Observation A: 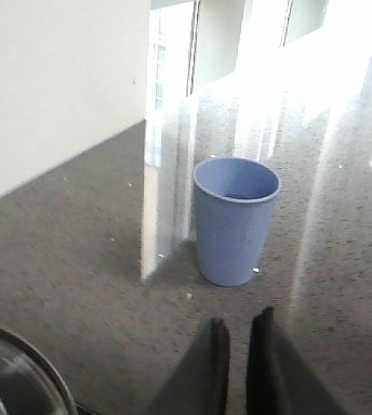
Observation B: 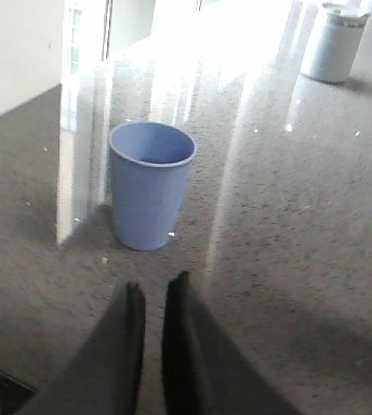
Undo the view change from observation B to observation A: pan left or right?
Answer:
right
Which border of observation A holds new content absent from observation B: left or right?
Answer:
left
